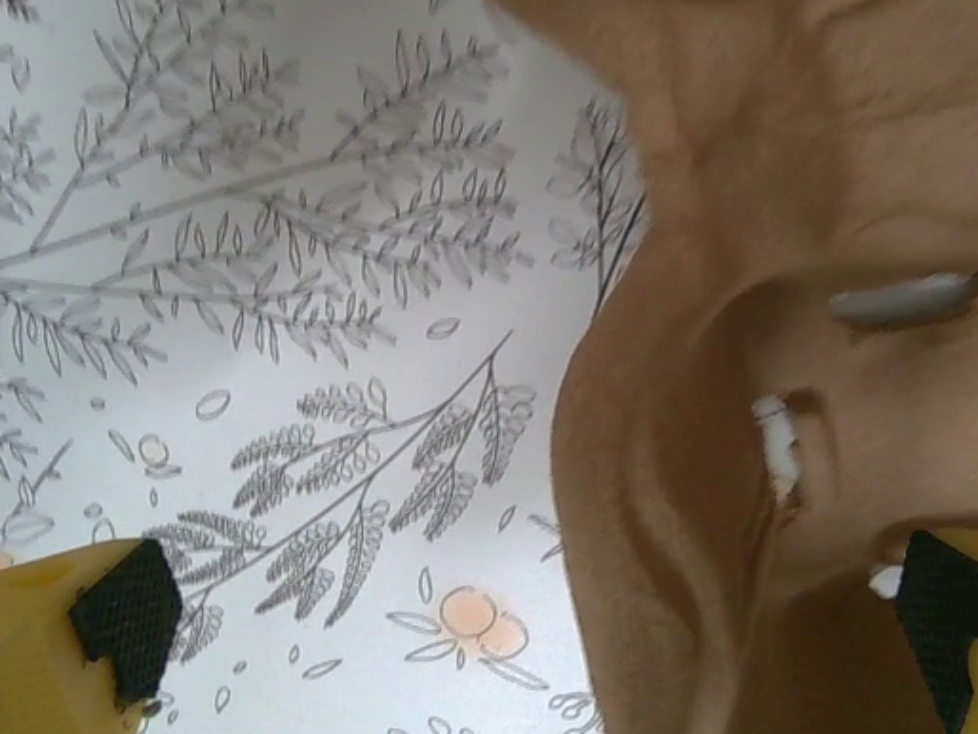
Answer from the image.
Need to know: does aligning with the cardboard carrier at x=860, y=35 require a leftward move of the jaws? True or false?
False

